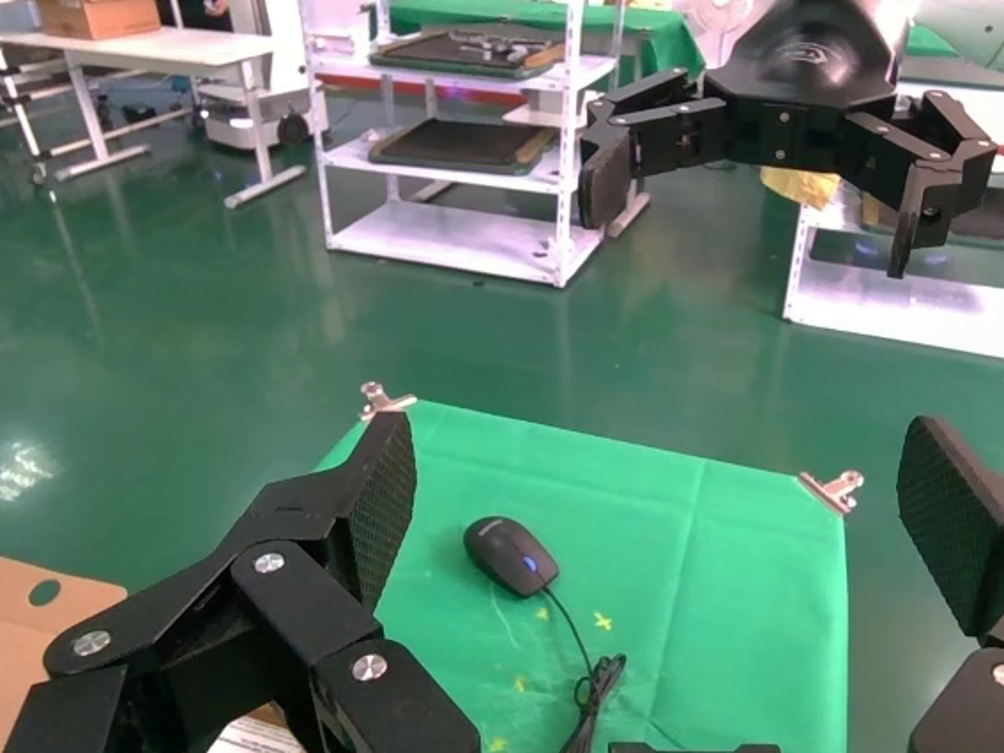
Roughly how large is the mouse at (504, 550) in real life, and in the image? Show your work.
True size ≈ 9.5 cm
Endpoints: (475, 521), (542, 588)
Size in the image = √((542 − 475)² + (588 − 521)²) = 95 px
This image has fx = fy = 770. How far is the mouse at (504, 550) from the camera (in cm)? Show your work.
Depth = focal length × true size ÷ size in the image = 770 × 9.5 ÷ 95 = 77.0 cm
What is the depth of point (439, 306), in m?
2.696
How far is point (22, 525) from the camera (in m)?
1.720
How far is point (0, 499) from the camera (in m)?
1.787
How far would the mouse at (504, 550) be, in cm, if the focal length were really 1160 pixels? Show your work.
Depth = focal length × true size ÷ size in the image = 1160 × 9.5 ÷ 95 = 116.0 cm
